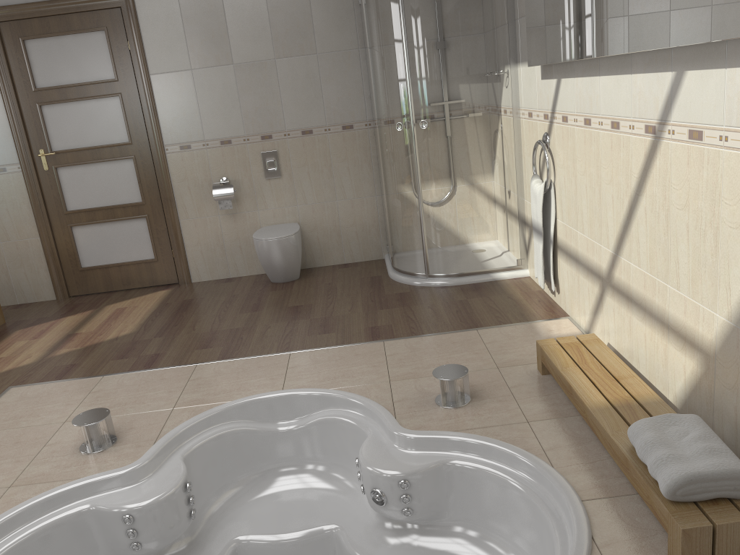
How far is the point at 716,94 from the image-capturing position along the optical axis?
1825 millimetres

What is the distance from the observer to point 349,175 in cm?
485

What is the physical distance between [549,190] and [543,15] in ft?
2.96

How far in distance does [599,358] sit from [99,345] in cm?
287

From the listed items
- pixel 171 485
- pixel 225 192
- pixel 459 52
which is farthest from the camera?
pixel 225 192

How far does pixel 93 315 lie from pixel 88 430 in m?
2.08

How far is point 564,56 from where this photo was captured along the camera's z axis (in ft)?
9.12

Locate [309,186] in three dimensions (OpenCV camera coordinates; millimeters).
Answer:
(-458, -694, 4863)

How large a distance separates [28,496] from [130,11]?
3.41 meters

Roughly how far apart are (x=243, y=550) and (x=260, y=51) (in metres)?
3.38

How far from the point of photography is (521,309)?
362 cm

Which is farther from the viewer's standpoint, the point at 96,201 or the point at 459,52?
the point at 96,201

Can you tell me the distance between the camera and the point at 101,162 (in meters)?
4.79

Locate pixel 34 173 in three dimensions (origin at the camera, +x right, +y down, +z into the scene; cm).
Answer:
(-249, -77, 475)

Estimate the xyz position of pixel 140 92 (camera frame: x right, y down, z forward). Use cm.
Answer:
(-166, -133, 462)

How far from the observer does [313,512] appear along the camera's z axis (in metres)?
2.71

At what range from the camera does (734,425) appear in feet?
6.38

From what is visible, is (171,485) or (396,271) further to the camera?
(396,271)

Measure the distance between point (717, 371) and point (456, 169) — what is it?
2.28 meters

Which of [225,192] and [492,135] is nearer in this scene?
[492,135]

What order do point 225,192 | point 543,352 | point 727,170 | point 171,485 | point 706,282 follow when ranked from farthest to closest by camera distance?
point 225,192 > point 543,352 > point 171,485 > point 706,282 > point 727,170

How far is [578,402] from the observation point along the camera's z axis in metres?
2.34

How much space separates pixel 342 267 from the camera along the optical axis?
4.96 metres
